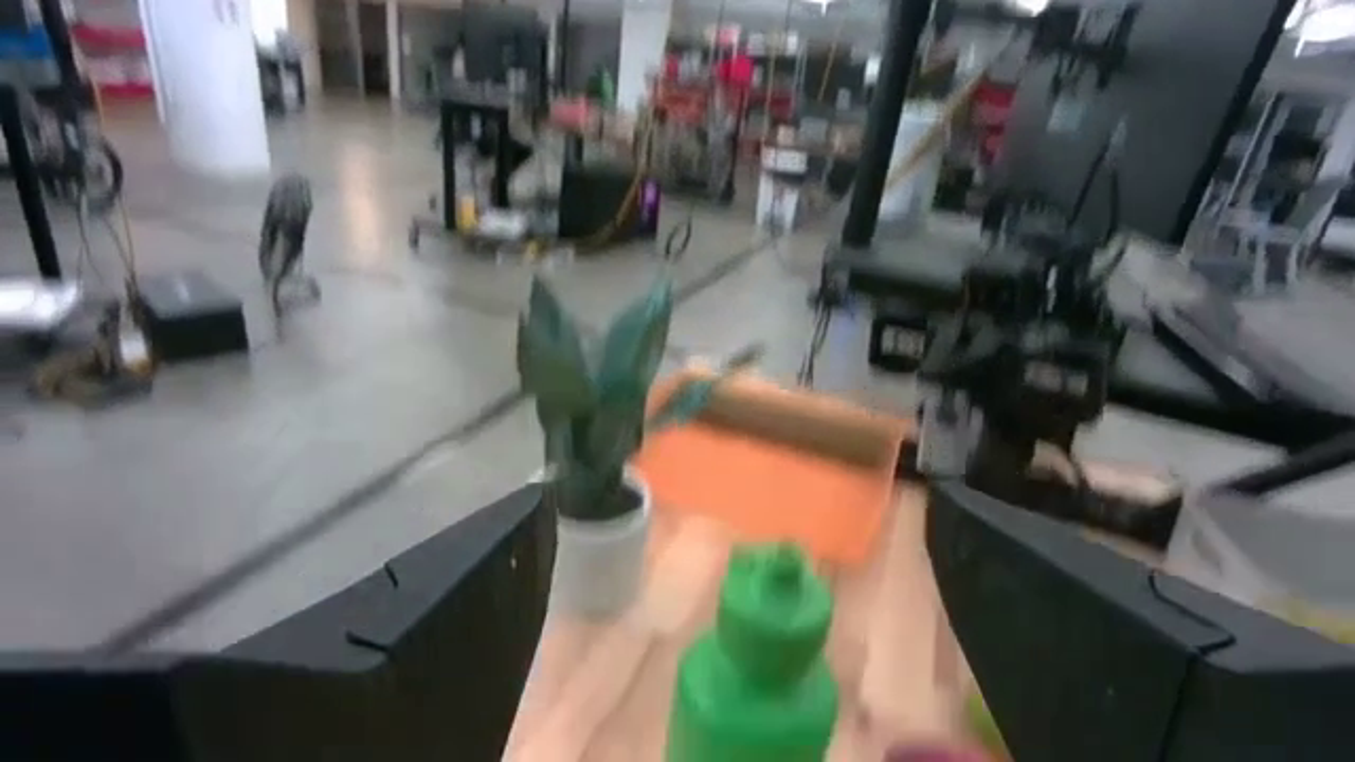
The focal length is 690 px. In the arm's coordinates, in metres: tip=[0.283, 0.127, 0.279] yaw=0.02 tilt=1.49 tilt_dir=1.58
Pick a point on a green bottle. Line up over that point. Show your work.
Green bottle: at (754, 701)
Going straight down, the gripper lands: below the picture
Error right in the picture ≈ 0.032 m
Error up in the picture ≈ 0.105 m
Picture right, in the arm's axes = (cos(yaw), sin(yaw)) = (cos(0.02), sin(0.02)) = (1.000, 0.020)
Picture up, in the arm's axes = (-sin(yaw), cos(yaw)) = (-0.020, 1.000)
Move = error right · picture right + error up · picture up = 0.032 · (1.000, 0.020) + 0.105 · (-0.020, 1.000) = (0.030, 0.106) m
Target = tip + move = (0.283, 0.127) + (0.030, 0.106) = (0.313, 0.233) m
Distance to move = √(0.030² + 0.106²) = 0.110 m
Lined up before the move (within 0.02 m)? 0.110 ≥ 0.02, so no
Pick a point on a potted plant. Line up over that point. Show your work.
Potted plant: at (585, 384)
Going straight down, the gripper lands: below the picture
Error right in the picture ≈ -0.063 m
Error up in the picture ≈ 0.298 m
Picture right, in the arm's axes = (cos(yaw), sin(yaw)) = (cos(0.02), sin(0.02)) = (1.000, 0.020)
Picture up, in the arm's axes = (-sin(yaw), cos(yaw)) = (-0.020, 1.000)
Move = error right · picture right + error up · picture up = -0.063 · (1.000, 0.020) + 0.298 · (-0.020, 1.000) = (-0.069, 0.297) m
Target = tip + move = (0.283, 0.127) + (-0.069, 0.297) = (0.214, 0.424) m
Distance to move = √((-0.069)² + 0.297²) = 0.305 m
Lined up before the move (within 0.02 m)? 0.305 ≥ 0.02, so no
